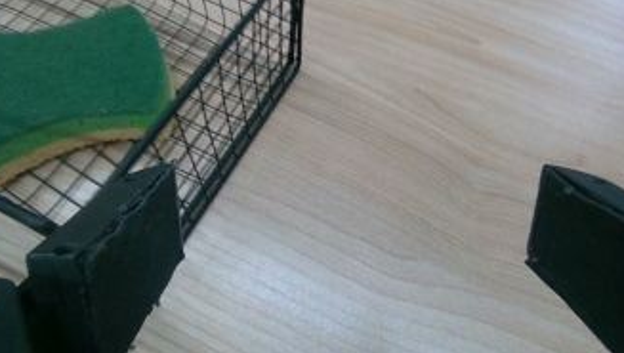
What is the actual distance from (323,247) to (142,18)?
0.151 meters

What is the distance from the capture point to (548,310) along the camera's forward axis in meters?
0.183

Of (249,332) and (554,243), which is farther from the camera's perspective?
(249,332)

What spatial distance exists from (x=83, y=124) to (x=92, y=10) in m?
0.104

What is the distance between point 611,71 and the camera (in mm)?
254

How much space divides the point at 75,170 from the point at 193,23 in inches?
4.37

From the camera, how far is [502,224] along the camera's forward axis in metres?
0.201

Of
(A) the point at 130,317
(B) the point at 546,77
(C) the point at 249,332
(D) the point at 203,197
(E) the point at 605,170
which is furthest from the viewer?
(B) the point at 546,77

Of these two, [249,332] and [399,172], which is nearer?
[249,332]

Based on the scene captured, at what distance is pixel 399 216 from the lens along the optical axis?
0.652 ft

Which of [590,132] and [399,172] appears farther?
[590,132]

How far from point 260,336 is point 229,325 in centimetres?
1.3

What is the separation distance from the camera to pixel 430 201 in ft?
0.667

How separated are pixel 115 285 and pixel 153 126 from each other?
7.1 centimetres

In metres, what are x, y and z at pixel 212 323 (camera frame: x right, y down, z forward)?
(-0.041, 0.060, 0.172)

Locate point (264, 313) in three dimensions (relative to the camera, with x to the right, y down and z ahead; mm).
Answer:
(-20, 57, 175)

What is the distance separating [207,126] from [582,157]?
201mm

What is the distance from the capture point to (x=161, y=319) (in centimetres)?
17.2

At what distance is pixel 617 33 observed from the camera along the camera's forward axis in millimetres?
271

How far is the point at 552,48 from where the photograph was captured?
0.260 m

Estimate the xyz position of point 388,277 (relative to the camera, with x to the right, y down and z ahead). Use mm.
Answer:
(34, 45, 185)

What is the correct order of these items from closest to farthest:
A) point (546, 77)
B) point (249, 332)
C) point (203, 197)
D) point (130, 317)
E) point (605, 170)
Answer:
point (130, 317) < point (249, 332) < point (203, 197) < point (605, 170) < point (546, 77)

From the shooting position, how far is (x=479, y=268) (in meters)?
0.189
